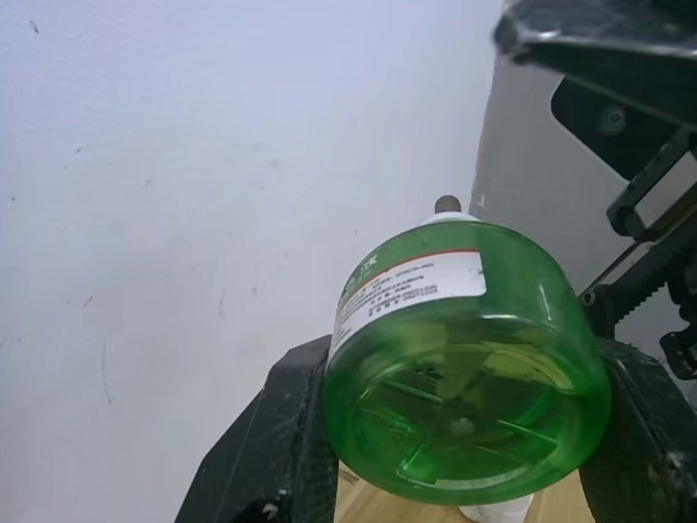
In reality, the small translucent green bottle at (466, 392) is 4.1 centimeters wide.
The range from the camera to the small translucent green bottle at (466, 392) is 7.5 centimeters.
